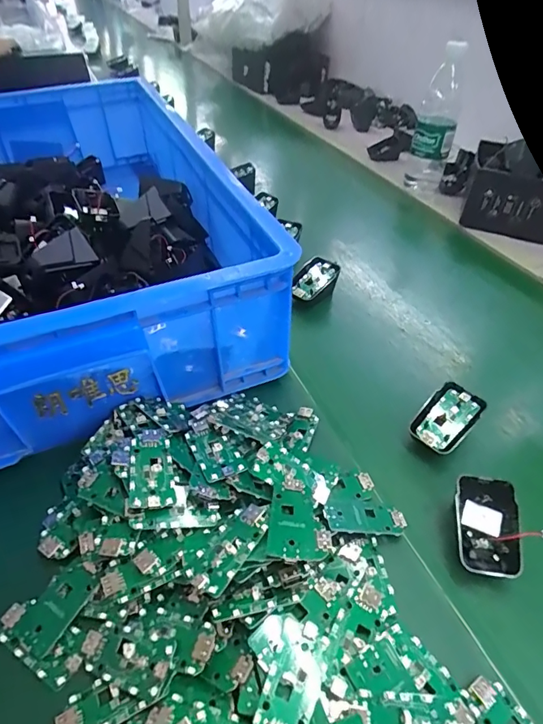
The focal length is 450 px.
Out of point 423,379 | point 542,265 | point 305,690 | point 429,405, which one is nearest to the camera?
point 305,690

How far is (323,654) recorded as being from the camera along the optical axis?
0.272 meters

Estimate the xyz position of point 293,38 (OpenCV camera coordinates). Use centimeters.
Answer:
(7.1, -103.3, 143.6)

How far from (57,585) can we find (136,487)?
0.088 meters

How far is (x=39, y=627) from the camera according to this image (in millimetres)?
297

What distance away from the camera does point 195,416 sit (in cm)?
38.7

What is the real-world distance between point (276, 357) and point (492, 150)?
60.1cm

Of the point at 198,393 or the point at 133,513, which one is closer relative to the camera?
the point at 133,513

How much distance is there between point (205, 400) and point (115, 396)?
82mm

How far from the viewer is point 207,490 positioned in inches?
12.51

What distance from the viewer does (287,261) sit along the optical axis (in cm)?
35.8

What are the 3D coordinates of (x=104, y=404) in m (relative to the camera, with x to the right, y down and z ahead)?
(-0.148, 0.038, 0.401)

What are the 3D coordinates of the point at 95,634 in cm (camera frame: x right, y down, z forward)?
(-11.4, 17.7, 29.3)

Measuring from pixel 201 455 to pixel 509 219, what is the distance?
0.638 metres

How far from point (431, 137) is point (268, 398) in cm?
60.1

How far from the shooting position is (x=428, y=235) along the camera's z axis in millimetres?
855

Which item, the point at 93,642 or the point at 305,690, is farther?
the point at 93,642

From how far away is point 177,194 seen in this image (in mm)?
587

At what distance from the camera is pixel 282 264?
0.358 metres

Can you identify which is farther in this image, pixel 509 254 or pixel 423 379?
pixel 509 254

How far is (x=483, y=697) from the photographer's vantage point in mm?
270

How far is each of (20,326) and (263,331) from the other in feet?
0.652

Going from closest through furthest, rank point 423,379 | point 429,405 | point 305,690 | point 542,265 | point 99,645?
point 305,690, point 99,645, point 429,405, point 423,379, point 542,265
